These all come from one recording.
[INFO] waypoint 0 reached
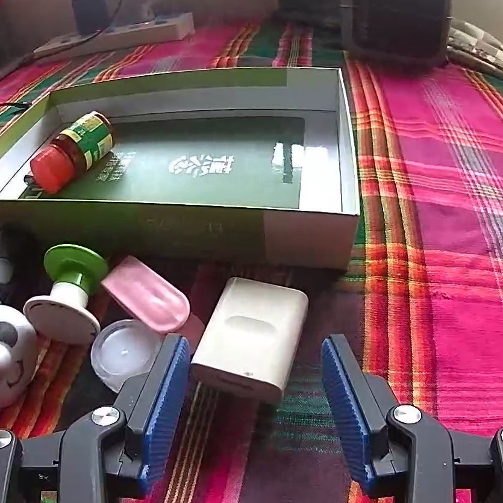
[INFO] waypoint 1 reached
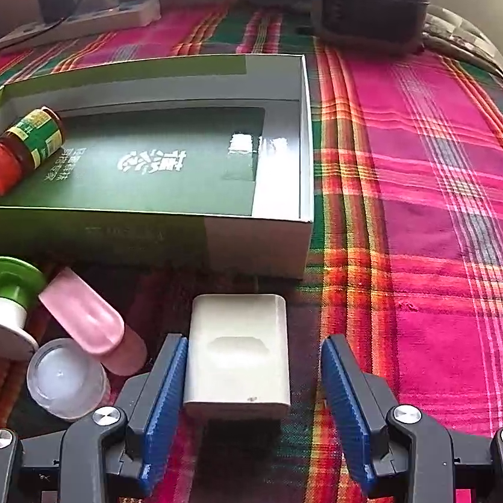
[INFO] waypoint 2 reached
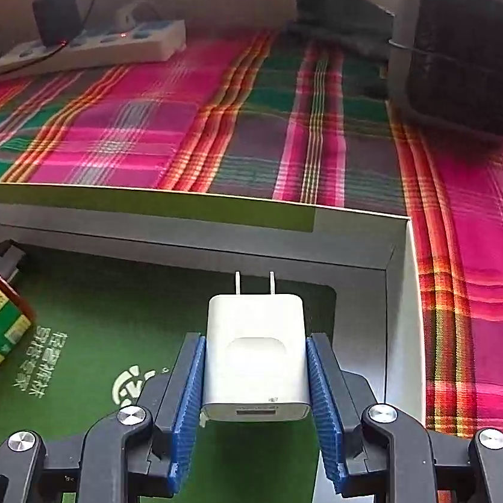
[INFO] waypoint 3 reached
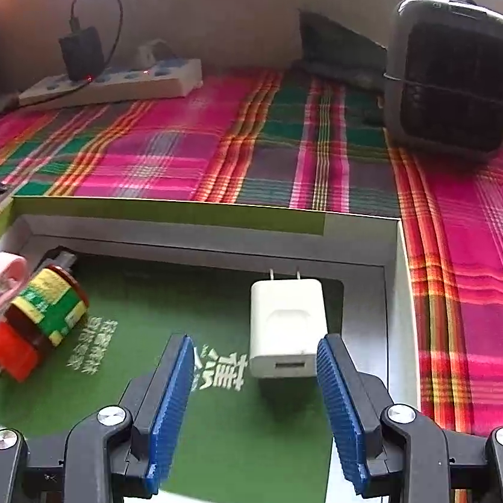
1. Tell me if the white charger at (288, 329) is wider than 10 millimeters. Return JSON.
{"value": true}
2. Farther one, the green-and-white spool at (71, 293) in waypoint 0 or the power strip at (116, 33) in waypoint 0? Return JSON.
{"value": "power strip"}
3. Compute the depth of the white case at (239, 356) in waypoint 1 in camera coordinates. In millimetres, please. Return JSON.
{"value_mm": 108}
